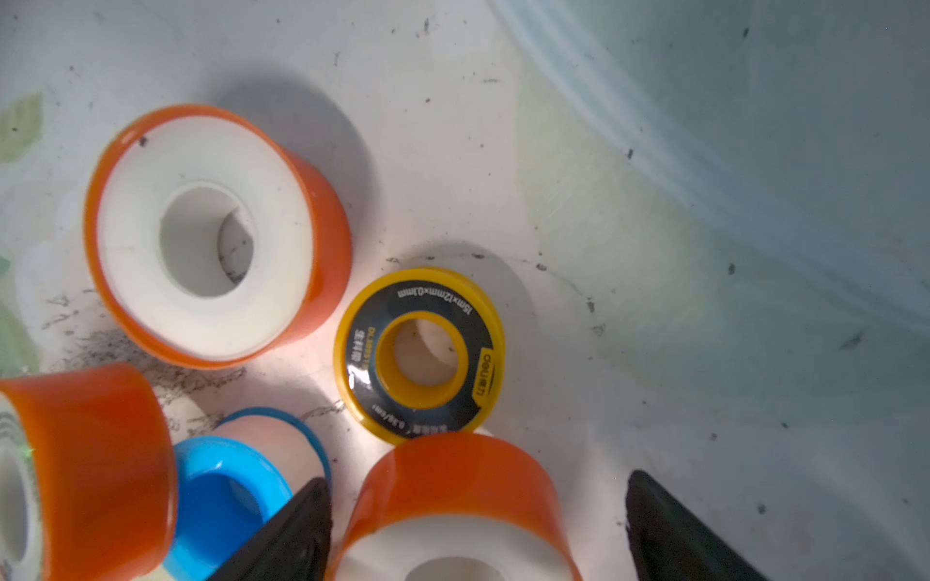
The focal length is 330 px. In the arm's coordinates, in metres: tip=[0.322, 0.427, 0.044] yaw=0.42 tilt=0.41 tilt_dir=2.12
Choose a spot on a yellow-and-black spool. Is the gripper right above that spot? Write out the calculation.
Yellow-and-black spool: pixel (402, 410)
Spot straight below the gripper: (475, 440)
Gap right in the image ≈ -0.023 m
Gap up in the image ≈ 0.017 m
Image right, in the arm's axes = (cos(yaw), sin(yaw)) = (cos(0.42), sin(0.42)) = (0.913, 0.408)
Image up, in the arm's axes = (-sin(yaw), cos(yaw)) = (-0.408, 0.913)
Move = gap right * image right + gap up * image up = -0.023 * (0.913, 0.408) + 0.017 * (-0.408, 0.913) = (-0.028, 0.006) m
Target = tip + move = (0.322, 0.427) + (-0.028, 0.006) = (0.294, 0.433) m
Length of the move = sqrt((-0.028)^2 + 0.006^2) = 0.029 m
Lined up (within 0.02 m)? 0.029 >= 0.02, so no
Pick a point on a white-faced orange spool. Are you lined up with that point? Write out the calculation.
White-faced orange spool: pixel (192, 168)
Spot straight below the gripper: (475, 440)
Gap right in the image ≈ -0.084 m
Gap up in the image ≈ 0.088 m
Image right, in the arm's axes = (cos(yaw), sin(yaw)) = (cos(0.42), sin(0.42)) = (0.913, 0.408)
Image up, in the arm's axes = (-sin(yaw), cos(yaw)) = (-0.408, 0.913)
Move = gap right * image right + gap up * image up = -0.084 * (0.913, 0.408) + 0.088 * (-0.408, 0.913) = (-0.113, 0.046) m
Target = tip + move = (0.322, 0.427) + (-0.113, 0.046) = (0.209, 0.473) m
Length of the move = sqrt((-0.113)^2 + 0.046^2) = 0.122 m
Lined up (within 0.02 m)? 0.122 >= 0.02, so no
